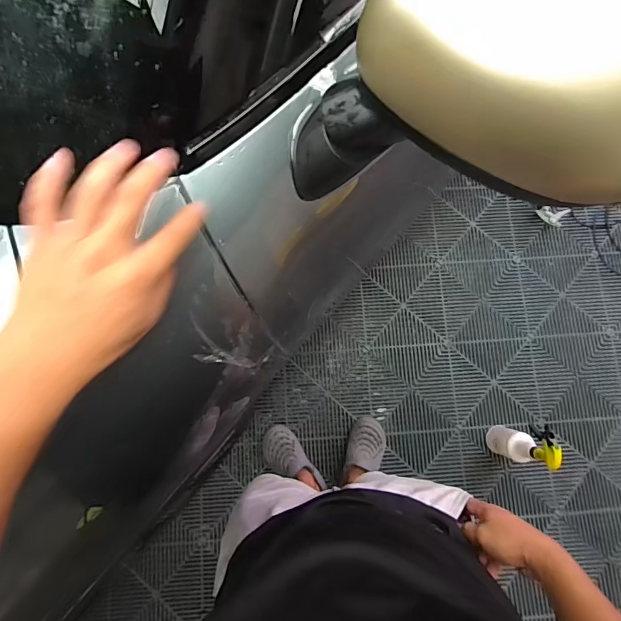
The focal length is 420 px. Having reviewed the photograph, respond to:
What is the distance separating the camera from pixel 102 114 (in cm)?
33.7

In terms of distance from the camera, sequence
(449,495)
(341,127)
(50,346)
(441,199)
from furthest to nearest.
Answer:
1. (441,199)
2. (449,495)
3. (341,127)
4. (50,346)

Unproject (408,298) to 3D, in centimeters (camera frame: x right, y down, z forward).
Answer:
(33.1, -4.1, 139.0)

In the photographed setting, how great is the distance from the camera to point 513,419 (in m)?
1.32

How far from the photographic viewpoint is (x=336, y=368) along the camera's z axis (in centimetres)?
136.3

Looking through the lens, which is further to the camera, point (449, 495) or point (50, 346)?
point (449, 495)

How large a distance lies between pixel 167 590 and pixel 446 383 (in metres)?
1.00

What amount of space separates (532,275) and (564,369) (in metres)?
0.32

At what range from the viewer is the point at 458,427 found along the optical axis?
4.350 feet

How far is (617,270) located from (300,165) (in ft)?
4.71

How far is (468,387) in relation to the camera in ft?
4.39

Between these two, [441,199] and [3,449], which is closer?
[3,449]

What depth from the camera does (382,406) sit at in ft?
4.39

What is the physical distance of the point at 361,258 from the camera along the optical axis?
4.564 feet

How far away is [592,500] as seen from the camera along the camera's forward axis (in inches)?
49.96

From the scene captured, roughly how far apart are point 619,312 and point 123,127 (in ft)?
5.12

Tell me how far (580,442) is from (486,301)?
521mm

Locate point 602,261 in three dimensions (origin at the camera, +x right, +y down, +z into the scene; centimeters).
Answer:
(98.5, -16.8, 136.2)

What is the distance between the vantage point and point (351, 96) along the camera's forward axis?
34.6 centimetres

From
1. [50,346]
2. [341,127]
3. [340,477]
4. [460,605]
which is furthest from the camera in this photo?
[340,477]

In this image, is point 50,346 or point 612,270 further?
point 612,270

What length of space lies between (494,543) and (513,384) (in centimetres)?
91.7

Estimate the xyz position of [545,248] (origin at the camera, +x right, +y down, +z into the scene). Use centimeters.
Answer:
(80.8, -21.3, 139.6)
